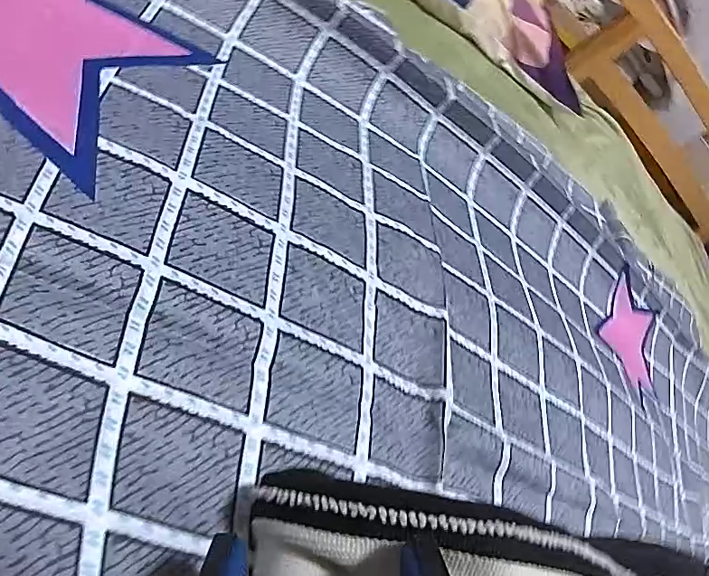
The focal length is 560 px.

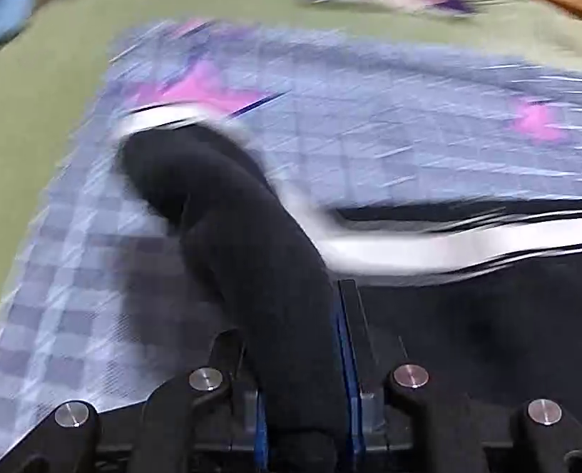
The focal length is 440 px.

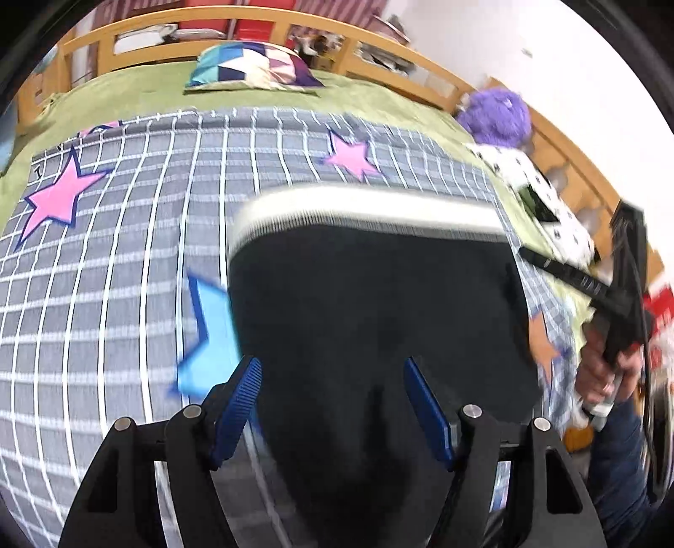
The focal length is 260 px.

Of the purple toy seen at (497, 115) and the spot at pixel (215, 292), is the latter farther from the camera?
No.

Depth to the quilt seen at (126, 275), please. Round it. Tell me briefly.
Around 19 cm.

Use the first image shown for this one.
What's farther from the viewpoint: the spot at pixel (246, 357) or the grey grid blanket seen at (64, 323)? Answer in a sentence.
The spot at pixel (246, 357) is further.

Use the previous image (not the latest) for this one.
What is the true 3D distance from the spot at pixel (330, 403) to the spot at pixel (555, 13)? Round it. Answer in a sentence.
I get 140 cm.

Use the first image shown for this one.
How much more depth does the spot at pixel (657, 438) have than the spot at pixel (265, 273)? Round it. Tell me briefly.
About 20 cm.

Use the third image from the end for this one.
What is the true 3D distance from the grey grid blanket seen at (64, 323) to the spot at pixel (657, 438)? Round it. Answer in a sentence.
It comes to 43 cm.

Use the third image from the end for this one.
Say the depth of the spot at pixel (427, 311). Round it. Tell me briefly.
Around 25 cm.

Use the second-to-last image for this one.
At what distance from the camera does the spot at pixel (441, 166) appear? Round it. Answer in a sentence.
The depth is 45 cm.

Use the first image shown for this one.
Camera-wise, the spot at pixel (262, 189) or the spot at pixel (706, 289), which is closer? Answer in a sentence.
The spot at pixel (262, 189) is the nearer one.

